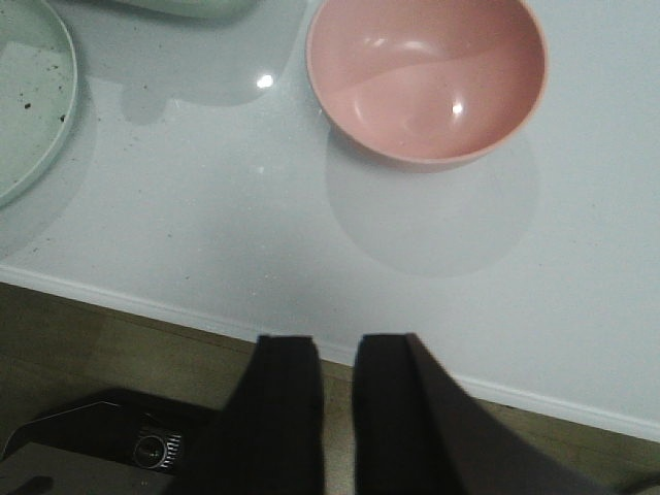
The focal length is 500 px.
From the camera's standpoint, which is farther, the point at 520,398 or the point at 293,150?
the point at 293,150

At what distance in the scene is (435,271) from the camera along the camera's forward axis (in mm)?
309

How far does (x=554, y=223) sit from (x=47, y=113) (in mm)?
331

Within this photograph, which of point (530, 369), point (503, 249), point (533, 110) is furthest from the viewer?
point (503, 249)

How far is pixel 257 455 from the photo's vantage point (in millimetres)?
71

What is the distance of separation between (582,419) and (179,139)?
0.296m

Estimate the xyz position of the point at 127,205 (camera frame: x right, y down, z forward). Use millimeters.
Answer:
(-130, -19, 319)

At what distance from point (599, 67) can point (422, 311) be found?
0.213 meters

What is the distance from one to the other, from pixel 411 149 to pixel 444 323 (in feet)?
0.357

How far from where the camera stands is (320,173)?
32.8 cm

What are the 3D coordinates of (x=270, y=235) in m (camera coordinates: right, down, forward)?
(-0.040, -0.001, 0.315)

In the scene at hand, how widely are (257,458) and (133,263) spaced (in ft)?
0.864

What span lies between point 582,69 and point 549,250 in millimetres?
134

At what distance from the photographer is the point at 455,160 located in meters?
0.258

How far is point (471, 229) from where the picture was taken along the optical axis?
317mm

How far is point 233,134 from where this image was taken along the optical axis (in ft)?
1.100

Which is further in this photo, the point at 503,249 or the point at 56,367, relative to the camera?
the point at 56,367

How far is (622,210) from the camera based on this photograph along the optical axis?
12.65 inches

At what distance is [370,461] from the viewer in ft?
0.248

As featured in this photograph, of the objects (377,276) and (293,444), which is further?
(377,276)

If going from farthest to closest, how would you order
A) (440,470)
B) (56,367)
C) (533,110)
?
(56,367) > (533,110) > (440,470)

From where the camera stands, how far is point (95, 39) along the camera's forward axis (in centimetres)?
35.3

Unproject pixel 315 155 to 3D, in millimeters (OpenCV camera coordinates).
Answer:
(-13, -54, 332)
